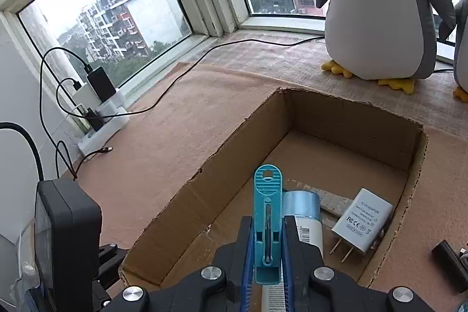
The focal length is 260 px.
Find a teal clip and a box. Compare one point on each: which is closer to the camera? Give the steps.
Teal clip: pixel (267, 193), depth ≈ 11.2 cm
Box: pixel (350, 117), depth ≈ 25.1 cm
Compare the depths: 11.2 < 25.1
Closer: teal clip
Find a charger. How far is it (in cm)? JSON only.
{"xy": [362, 218], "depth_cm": 19.8}
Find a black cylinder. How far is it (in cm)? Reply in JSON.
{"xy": [449, 266], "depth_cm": 16.2}
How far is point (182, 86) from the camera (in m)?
0.48
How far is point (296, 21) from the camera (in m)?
0.52
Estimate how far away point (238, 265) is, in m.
0.08
